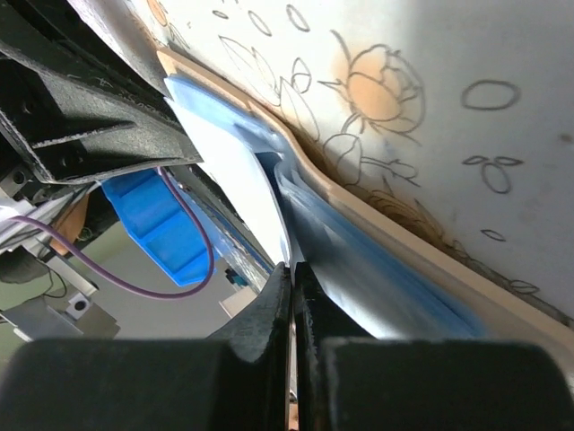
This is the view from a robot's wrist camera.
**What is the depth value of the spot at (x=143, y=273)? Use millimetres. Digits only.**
2496

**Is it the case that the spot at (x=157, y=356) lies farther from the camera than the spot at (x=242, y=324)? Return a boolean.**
false

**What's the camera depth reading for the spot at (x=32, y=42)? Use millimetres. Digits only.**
157

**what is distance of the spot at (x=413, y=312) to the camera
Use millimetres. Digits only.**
97

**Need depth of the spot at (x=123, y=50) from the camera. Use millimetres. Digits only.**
226

